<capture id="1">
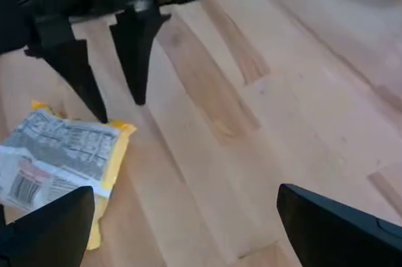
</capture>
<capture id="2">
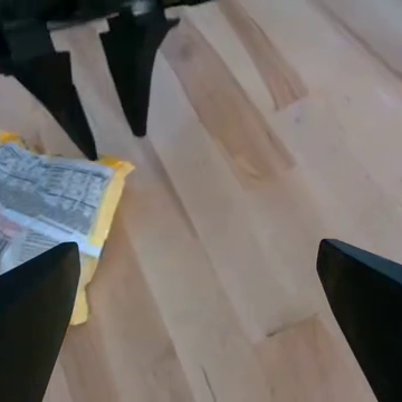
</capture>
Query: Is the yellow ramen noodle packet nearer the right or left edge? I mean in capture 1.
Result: left
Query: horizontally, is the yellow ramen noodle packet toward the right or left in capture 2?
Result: left
